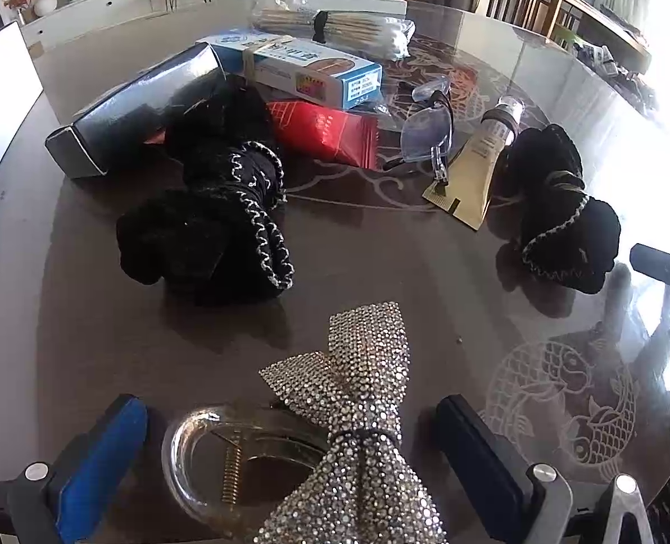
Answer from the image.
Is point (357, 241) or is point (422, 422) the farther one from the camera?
I'd go with point (357, 241).
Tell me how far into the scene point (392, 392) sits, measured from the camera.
Depth: 87 mm.
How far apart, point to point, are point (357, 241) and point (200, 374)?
My estimate is 86 mm.
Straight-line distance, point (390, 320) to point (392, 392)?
27 mm or so.
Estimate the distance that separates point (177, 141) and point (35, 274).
roughly 100 mm
